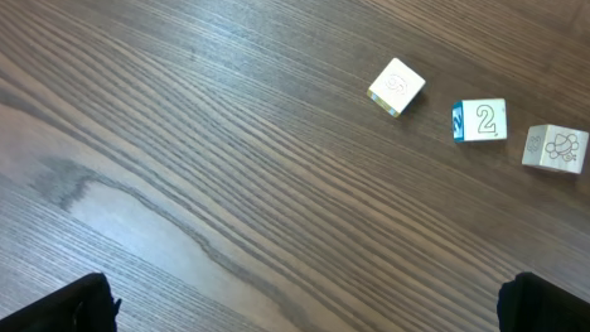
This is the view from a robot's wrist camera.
To be in line with the plain cube at (555, 152), the fingertips should slide 17.0 cm right.
The separation between the fingertips and the picture cube at (479, 114) measures 23.8 cm.
The forward offset of the plain cube at (555, 152) from the gripper's fingertips along the approach axis is 18.6 cm.
